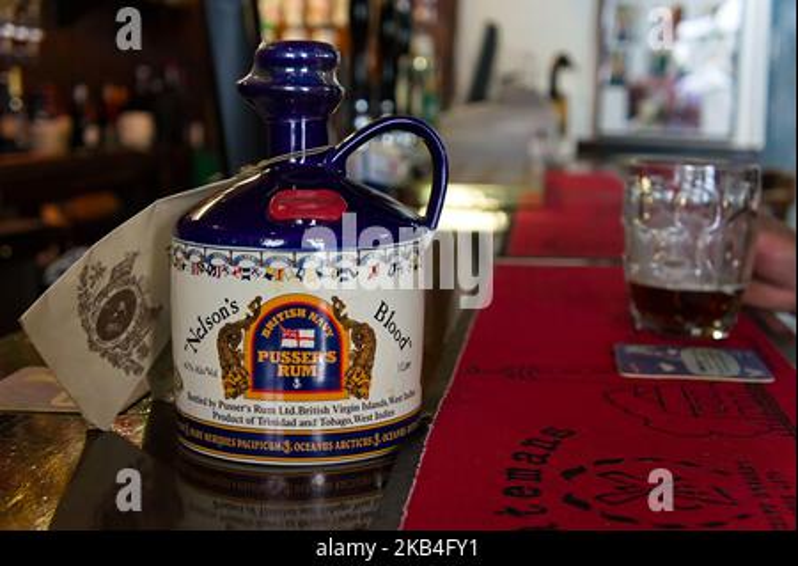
Q: Straight-line distance, the spot at (x=252, y=181) to the ceramic rum bottle at (x=300, y=286)? Reply in plain English.
A: About 0.074 metres, straight-line.
Q: Is the spot at (x=307, y=64) in excess of 0.5 metres from the lens? (Y/N)
A: Y.
Q: Estimate the real-world distance between the red wax seal at (x=307, y=204) and the spot at (x=307, y=64). Reply in plain English.
A: 0.076 metres
Q: Estimate how far from the lens the ceramic rum bottle at (x=300, y=286) is. Reply in plain English.
A: The depth is 0.891 metres.
Q: Could you estimate how far the spot at (x=89, y=435) is from the camera? Reply in plain English.
A: 0.978 metres from the camera.
Q: Need depth of the red wax seal from the camera. Reply in plain English.
A: 0.903 metres or so.
